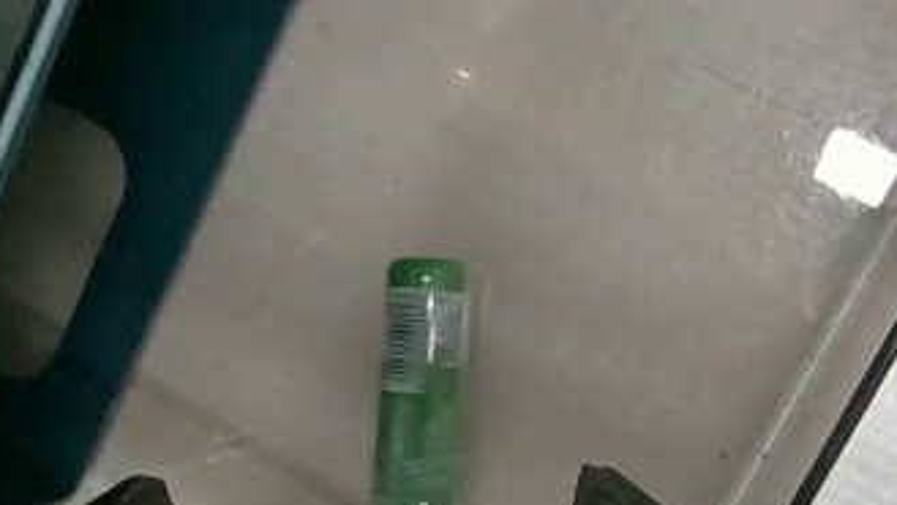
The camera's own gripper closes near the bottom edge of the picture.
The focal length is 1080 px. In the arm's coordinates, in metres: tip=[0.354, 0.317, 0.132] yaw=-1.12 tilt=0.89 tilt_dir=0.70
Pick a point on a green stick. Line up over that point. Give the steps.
Green stick: at (423, 416)
Going straight down, the gripper lands at: (518, 433)
Error right in the image ~ -0.019 m
Error up in the image ~ 0.005 m
Image right, in the arm's axes = (cos(yaw), sin(yaw)) = (cos(-1.12), sin(-1.12)) = (0.436, -0.900)
Image up, in the arm's axes = (-sin(yaw), cos(yaw)) = (0.900, 0.436)
Move = error right * image right + error up * image up = -0.019 * (0.436, -0.900) + 0.005 * (0.900, 0.436) = (-0.004, 0.019) m
New position = tip + move = (0.354, 0.317) + (-0.004, 0.019) = (0.350, 0.336) m
Length of the move = sqrt((-0.004)**2 + 0.019**2) = 0.019 m
Lined up already (within 0.02 m)? 0.019 < 0.02, so yes
